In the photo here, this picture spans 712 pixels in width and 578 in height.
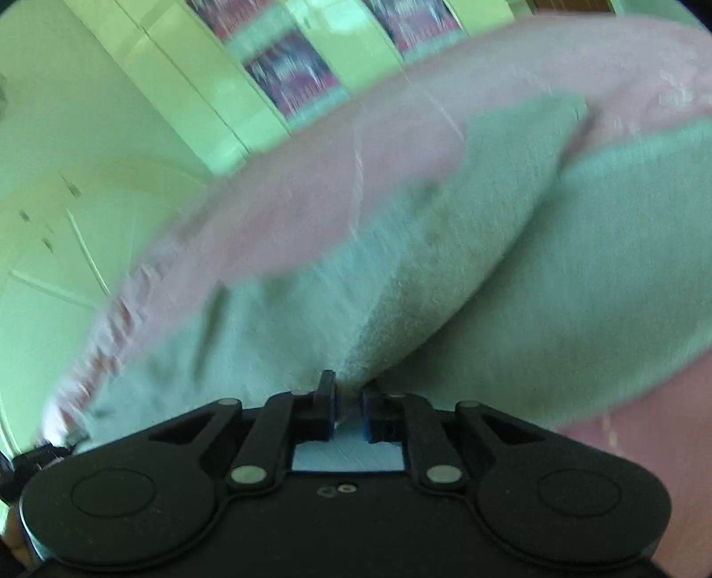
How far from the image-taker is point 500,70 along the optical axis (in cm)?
44.3

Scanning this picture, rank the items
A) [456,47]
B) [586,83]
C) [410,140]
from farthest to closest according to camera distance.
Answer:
[456,47] → [410,140] → [586,83]

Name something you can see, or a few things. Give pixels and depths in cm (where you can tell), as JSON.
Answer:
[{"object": "bedspread", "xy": [312, 191], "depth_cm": 50.1}, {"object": "pants", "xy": [467, 249]}]

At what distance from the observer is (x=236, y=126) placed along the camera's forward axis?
1.70m

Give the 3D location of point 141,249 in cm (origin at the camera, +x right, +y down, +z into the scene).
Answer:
(-89.0, -23.4, 122.1)

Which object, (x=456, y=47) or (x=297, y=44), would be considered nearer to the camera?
(x=456, y=47)

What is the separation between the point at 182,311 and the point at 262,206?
250 mm

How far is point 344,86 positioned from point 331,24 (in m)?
0.38

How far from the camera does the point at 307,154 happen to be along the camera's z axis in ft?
2.25

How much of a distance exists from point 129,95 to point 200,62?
0.47 m

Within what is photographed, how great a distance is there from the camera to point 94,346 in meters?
0.66

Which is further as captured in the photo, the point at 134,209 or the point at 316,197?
the point at 134,209

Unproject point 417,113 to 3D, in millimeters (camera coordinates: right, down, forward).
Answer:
(113, -317, 486)

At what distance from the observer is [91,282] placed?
0.96 m

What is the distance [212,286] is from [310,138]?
528mm

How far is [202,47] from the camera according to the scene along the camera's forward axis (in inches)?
51.98

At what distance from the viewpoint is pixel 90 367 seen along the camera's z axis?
59.4 centimetres

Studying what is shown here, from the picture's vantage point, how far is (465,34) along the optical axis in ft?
4.16
